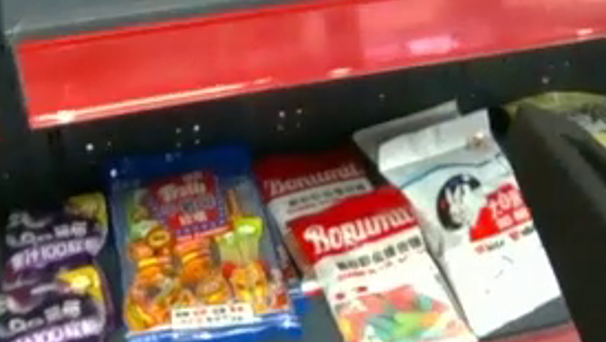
Q1. how far away is point 399,131 from the camera in this shot
A1. Maybe 79.8 cm.

Q2. the depth at point 404,148?
A2. Point 404,148 sits about 75.2 cm away.

Q3. If you measured straight from point 241,270 to point 404,148 with a ruler, what would you get?
A3. Around 21.0 cm.

Q4. How far back from the lens is point 181,323?
A4. About 63.0 cm from the camera.

